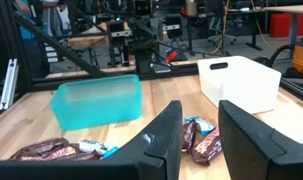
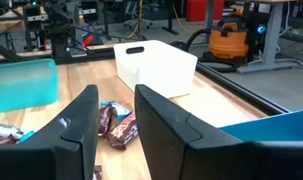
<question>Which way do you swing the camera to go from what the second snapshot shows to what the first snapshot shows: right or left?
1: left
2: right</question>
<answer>1</answer>
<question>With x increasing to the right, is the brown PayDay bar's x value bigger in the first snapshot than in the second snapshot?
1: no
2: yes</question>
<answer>2</answer>
